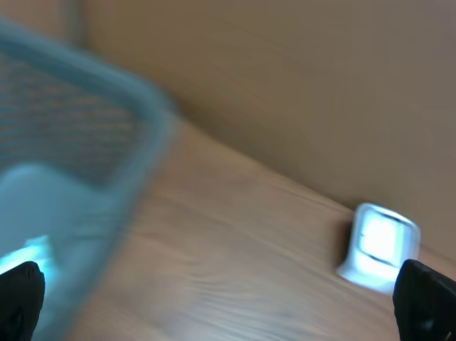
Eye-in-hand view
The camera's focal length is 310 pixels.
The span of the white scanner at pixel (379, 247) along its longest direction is 14.1 centimetres.
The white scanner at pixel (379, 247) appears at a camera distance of 51.4 centimetres.
